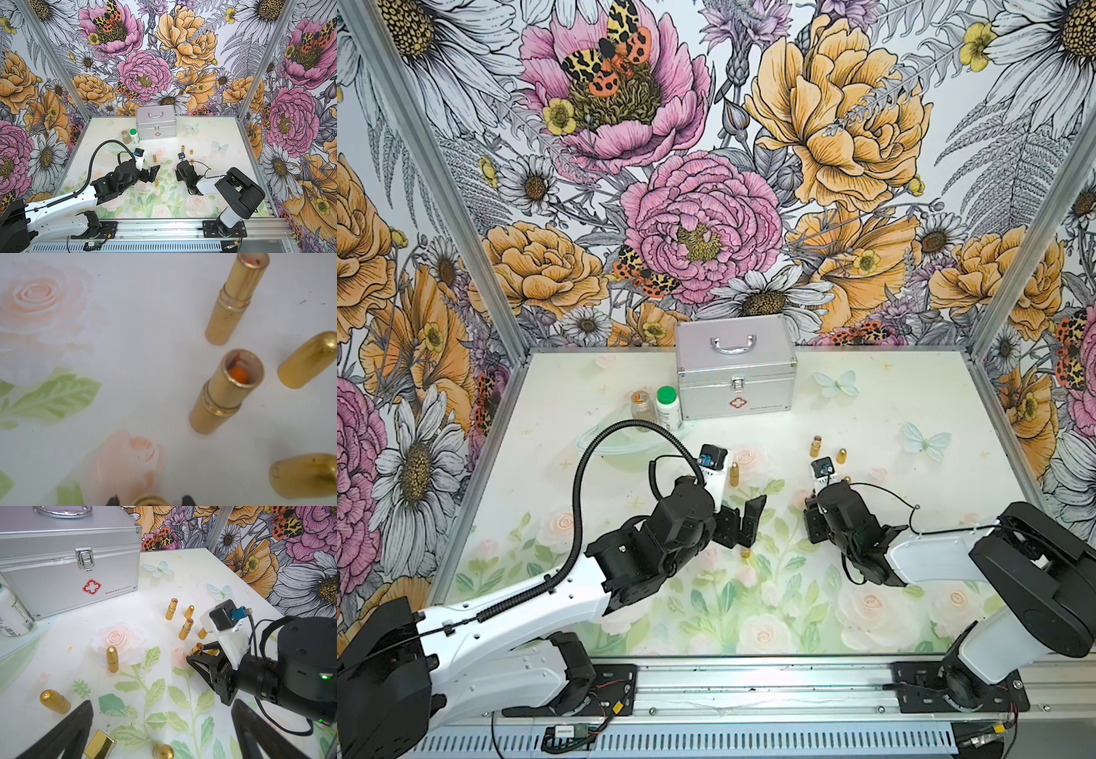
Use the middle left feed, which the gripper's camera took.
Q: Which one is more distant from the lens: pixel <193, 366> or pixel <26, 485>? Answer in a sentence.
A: I think pixel <193, 366>.
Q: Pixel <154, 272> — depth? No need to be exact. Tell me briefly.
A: About 19cm from the camera.
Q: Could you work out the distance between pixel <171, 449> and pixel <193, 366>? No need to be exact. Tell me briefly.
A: Estimated: 6cm.
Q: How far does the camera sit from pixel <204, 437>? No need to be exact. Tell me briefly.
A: 13cm from the camera.
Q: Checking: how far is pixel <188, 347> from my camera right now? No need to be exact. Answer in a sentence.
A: Its depth is about 16cm.
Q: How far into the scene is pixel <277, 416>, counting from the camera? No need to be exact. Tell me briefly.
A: Close to 14cm.
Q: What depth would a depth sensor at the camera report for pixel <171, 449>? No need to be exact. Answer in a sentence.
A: The depth is 12cm.
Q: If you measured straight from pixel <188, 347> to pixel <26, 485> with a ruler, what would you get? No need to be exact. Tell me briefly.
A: Around 13cm, point to point.
